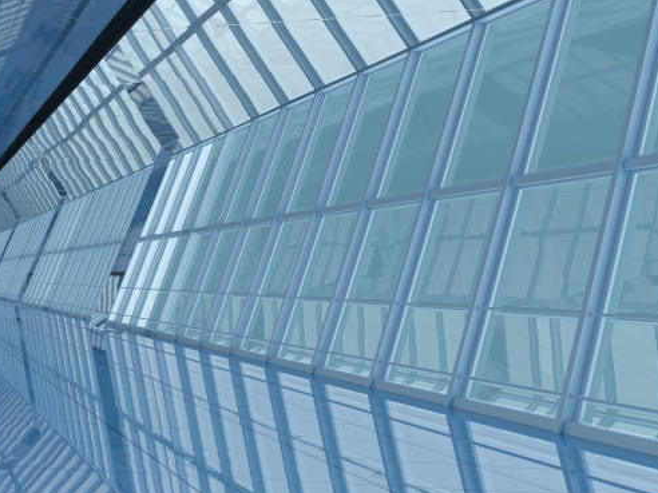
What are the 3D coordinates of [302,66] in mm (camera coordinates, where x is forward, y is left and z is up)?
(16844, 352, 2601)

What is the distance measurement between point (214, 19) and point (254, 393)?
12.7ft

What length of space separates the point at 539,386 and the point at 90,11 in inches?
1122

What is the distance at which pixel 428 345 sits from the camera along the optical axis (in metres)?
34.8

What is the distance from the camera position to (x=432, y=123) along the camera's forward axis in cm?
3774

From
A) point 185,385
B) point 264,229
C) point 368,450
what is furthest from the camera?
point 264,229

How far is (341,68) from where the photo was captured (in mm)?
17686

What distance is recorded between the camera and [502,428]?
10.1 meters

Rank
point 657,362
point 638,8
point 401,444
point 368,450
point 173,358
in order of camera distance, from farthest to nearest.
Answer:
point 638,8 > point 657,362 > point 173,358 > point 401,444 > point 368,450

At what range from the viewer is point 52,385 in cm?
1012

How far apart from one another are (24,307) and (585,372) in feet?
116

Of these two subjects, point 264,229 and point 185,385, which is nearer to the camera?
point 185,385

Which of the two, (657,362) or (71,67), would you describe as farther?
(657,362)

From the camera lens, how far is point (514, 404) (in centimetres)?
3720

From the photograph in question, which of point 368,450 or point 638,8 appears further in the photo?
point 638,8

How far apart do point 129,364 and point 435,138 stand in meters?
24.5

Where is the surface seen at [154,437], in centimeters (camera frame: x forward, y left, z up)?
(714, 104, -108)

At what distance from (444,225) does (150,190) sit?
1199cm

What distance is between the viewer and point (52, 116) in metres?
19.3

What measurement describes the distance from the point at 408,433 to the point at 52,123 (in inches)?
514

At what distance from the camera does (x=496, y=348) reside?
36633 mm

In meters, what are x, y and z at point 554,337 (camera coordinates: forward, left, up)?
(38.61, -6.93, -2.57)

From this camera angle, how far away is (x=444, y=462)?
289 inches
